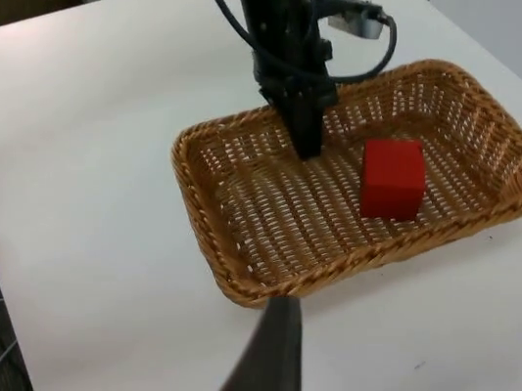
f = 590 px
The red block width (cm)?
roughly 5.9 cm
Work out how far the red block is from the camera's viewpoint. I need it in cm.
roughly 58.7 cm
